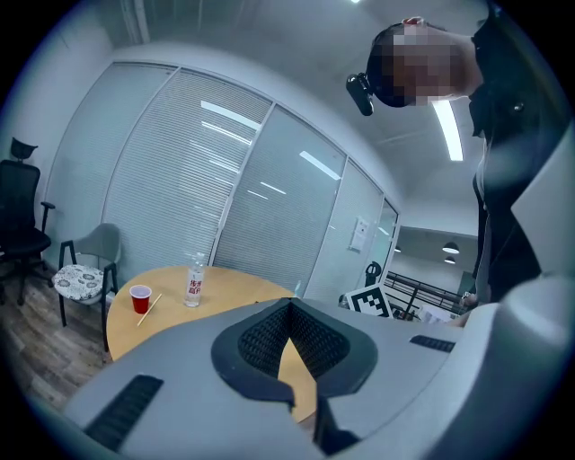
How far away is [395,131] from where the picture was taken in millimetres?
1498

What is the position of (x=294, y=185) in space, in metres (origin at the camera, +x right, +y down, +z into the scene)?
(0.065, -0.451, 1.337)

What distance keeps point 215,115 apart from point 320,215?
1471 millimetres

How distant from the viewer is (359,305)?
0.606 ft

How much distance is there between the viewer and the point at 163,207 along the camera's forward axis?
0.857 m

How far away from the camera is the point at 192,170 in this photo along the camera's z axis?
3.040 ft

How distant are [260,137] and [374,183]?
184.0 centimetres

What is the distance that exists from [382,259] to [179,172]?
3298 mm

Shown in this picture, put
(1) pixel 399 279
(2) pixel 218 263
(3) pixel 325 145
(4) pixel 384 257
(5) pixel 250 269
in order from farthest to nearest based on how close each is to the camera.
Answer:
(1) pixel 399 279
(4) pixel 384 257
(3) pixel 325 145
(5) pixel 250 269
(2) pixel 218 263

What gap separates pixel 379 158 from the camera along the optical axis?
194.3cm

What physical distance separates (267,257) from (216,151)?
1075 mm

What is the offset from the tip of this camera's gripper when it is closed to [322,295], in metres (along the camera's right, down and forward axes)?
(0.461, 0.843, 1.610)

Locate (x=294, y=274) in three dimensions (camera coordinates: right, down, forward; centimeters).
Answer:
(7.2, 50.1, 147.0)

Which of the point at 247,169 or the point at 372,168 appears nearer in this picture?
the point at 247,169

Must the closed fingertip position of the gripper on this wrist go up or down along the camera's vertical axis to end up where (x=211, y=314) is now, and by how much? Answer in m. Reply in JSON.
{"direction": "down", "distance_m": 0.291}

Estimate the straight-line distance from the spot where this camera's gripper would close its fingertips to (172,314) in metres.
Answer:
0.548

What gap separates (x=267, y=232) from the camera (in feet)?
4.195

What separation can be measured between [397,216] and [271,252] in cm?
282.1

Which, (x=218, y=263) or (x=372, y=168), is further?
(x=372, y=168)

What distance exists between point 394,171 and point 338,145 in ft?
5.600

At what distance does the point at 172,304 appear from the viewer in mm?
399

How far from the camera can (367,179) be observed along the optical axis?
1.840 m

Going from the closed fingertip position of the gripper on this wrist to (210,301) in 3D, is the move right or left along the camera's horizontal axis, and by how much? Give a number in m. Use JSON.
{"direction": "left", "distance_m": 0.366}

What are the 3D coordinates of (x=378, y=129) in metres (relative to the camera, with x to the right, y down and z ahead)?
(1.459, -1.611, 1.641)

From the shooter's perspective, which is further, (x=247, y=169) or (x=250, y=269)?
(x=250, y=269)

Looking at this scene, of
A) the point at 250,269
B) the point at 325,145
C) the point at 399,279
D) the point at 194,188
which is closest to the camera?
the point at 194,188

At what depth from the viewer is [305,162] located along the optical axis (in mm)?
1355
